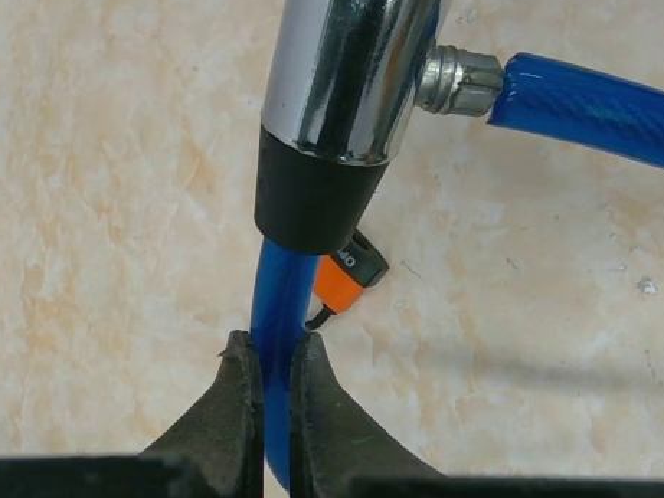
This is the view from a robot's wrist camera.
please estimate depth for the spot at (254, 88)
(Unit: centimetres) 41.9
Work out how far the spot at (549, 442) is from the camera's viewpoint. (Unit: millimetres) 339
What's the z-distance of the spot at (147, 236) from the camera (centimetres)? 45.9
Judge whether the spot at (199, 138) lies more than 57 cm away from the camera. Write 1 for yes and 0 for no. 0
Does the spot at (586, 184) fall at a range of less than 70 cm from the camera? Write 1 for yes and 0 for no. 1
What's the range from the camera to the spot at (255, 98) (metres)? 0.418
